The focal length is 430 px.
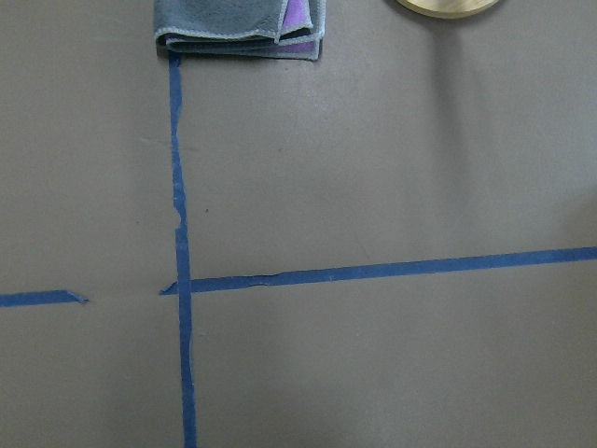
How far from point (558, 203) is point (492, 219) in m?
0.06

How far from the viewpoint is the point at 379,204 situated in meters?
0.34

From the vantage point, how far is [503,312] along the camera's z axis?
0.33 m

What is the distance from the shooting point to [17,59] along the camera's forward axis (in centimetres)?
35.1

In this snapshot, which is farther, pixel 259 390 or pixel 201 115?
pixel 201 115

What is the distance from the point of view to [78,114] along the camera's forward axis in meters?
0.35

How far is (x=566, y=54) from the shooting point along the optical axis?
0.35m

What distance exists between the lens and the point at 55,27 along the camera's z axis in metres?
0.35

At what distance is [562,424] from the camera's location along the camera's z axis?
1.059 feet

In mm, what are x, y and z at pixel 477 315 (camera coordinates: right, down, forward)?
(136, 71, 331)

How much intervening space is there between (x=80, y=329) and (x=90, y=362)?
0.03 metres

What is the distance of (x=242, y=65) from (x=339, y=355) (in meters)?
0.24

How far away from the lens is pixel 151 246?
0.34 meters

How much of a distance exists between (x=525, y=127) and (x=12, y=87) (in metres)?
0.42

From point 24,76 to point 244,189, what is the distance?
0.667 feet

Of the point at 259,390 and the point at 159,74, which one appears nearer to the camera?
the point at 259,390

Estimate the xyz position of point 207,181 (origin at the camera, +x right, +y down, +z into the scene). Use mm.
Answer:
(-73, -32, 341)

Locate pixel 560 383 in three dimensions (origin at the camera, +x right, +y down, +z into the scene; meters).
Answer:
(0.197, 0.122, 0.326)

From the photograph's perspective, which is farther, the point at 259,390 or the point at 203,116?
the point at 203,116

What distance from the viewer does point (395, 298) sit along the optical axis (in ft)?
1.09

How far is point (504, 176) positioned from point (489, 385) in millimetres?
161
